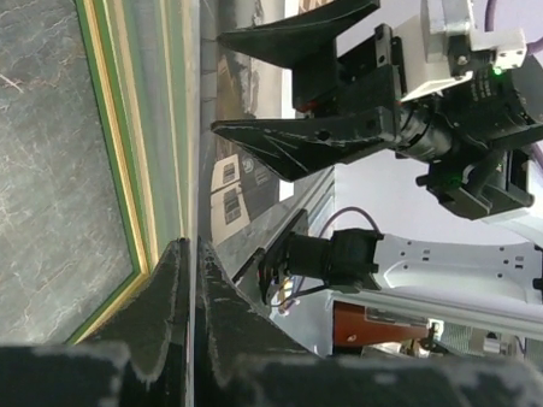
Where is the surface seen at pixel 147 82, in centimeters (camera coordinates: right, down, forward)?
(-10.1, -9.9, 41.4)

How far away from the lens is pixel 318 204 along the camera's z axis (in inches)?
39.00

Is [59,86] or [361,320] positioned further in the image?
[361,320]

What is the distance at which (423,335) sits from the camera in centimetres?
123.0

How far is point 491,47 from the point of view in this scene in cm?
34.4

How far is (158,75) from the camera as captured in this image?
43.1 cm

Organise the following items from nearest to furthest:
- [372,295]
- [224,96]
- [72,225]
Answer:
[72,225] < [224,96] < [372,295]

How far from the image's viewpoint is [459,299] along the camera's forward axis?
1.101m

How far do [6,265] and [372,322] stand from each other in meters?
0.998

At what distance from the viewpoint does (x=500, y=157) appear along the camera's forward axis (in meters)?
0.445

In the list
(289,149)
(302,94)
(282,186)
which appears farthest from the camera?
(282,186)

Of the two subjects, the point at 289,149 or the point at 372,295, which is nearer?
the point at 289,149

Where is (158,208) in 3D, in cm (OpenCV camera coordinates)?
(-10.0, 0.5, 44.9)

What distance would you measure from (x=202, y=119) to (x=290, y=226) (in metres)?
0.355

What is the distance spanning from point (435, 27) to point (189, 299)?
0.948ft

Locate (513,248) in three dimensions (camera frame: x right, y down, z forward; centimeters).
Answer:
(28.6, 5.3, 67.3)

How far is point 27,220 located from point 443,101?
308mm

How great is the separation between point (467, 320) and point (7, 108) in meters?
1.002

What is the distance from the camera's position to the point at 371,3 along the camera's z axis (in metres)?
0.377

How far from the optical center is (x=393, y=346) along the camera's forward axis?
1230 millimetres

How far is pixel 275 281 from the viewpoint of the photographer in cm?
76.2

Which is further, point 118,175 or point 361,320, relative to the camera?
point 361,320

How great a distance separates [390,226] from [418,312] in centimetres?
19.1
